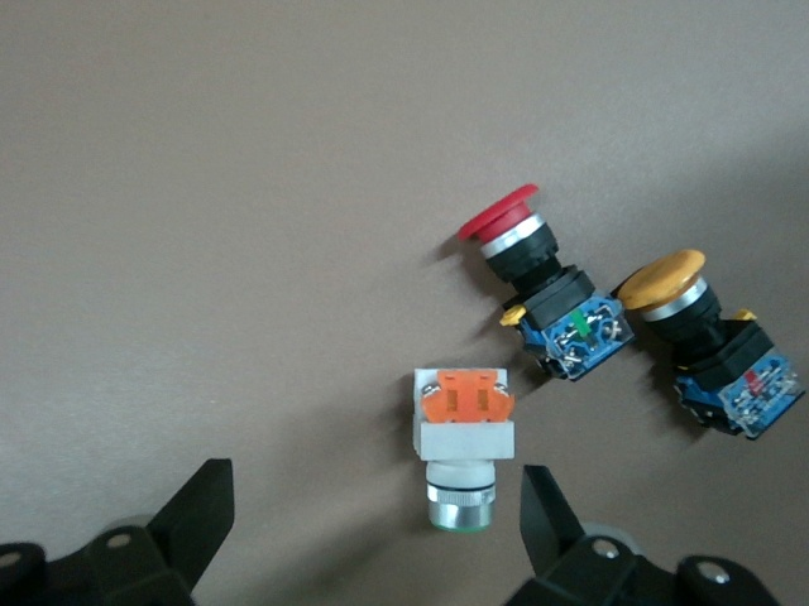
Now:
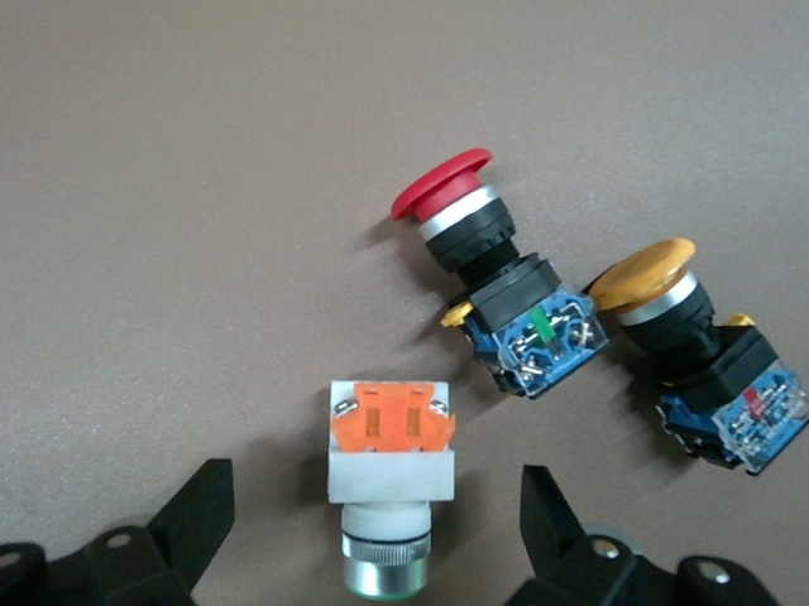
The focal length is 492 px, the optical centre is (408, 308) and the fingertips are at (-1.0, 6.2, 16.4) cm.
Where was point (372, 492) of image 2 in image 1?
[452, 452]
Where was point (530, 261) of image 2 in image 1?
[570, 273]
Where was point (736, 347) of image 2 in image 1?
[738, 338]
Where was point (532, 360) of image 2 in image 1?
[573, 351]
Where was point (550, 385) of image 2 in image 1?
[587, 370]
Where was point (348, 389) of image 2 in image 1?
[431, 375]
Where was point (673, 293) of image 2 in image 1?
[686, 296]
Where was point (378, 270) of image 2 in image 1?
[446, 280]
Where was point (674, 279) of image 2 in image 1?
[687, 285]
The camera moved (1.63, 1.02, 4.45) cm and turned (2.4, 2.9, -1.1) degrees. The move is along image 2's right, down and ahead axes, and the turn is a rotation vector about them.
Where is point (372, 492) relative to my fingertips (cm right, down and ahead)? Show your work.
Same point in image 1: (452, 452)
Lens distortion: small
With the camera's turn undone = (452, 452) rotated by (-2.4, -2.9, 1.1) degrees = (424, 475)
Parallax in x = 424 - 372 = 52 px
Pixels from centre = 424 - 408 = 16 px
Depth = (focal length * move right - pixels from centre * move ahead) / parallax = (492 * 1.63 - 16 * 4.45) / 52 = (801.96 - 71.2) / 52 = 730.76 / 52 = 14.1 cm
Right of the camera = (x - centre x) * depth / focal length = (372 - 408) * 14.1 / 492 = -1.0 cm
Down from the camera = (y - centre y) * depth / focal length = (492 - 308) * 14.1 / 492 = 5.3 cm
From the fingertips = (right, down, depth) - fingertips = (-1.0, 5.3, 14.1) - (-1.0, 6.2, 16.4) = (0.0, -0.9, -2.3) cm
Between the fingers? maybe
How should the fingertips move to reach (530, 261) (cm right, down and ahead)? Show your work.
Same point in image 1: (570, 273)
Lens distortion: small
With the camera's turn undone = (570, 273) rotated by (-2.4, -2.9, 1.1) degrees = (543, 297)
Parallax in y = 297 - 261 = 36 px
Pixels from centre = 297 - 308 = -11 px
Depth = (focal length * move down - pixels from centre * move ahead) / parallax = (492 * 1.02 - (-11) * 4.45) / 36 = (501.84 - (-48.95)) / 36 = 550.79 / 36 = 15.3 cm
Right of the camera = (x - centre x) * depth / focal length = (530 - 408) * 15.3 / 492 = 3.8 cm
Down from the camera = (y - centre y) * depth / focal length = (261 - 308) * 15.3 / 492 = -1.5 cm
From the fingertips = (right, down, depth) - fingertips = (3.8, -1.5, 15.3) - (-1.0, 6.2, 16.4) = (4.8, -7.7, -1.1) cm
Between the fingers? no
